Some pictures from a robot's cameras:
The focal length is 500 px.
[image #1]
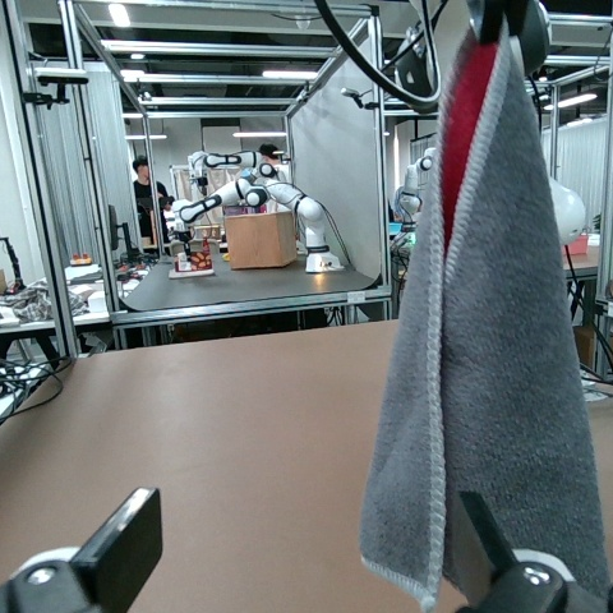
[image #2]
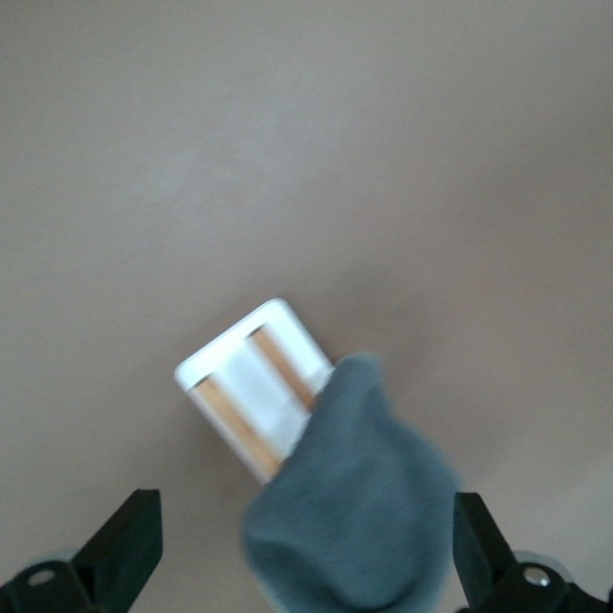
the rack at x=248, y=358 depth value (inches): 16.3
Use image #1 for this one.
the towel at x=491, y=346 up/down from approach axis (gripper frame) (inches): up by 2.0
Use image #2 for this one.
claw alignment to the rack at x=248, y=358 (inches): left by 2.7, then up by 0.1
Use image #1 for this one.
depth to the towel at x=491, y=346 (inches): 6.6
